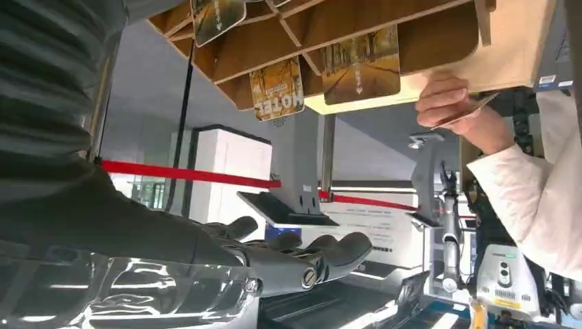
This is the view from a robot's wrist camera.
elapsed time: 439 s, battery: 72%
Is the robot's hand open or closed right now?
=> It looks open.
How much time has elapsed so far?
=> 439 seconds
Please tell me the depth of the spot at (375, 84) as seen from the camera. Measure in inches. Number only.
=> 7.1
How far away does the card seen at (277, 88) sit from the point where this was shot (inches)? Number only.
=> 9.0
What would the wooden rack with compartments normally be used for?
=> It is used for holding and displaying cards or other small flat items.
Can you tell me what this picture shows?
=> A dark robotic hand reaches out in a lab-like room while a person's hand holds a thin card near a wooden rack with picture cards in it.
how far is the card seen at (277, 88) from the spot at (539, 278) in real life
Measure in inches. Number only.
=> 78.6
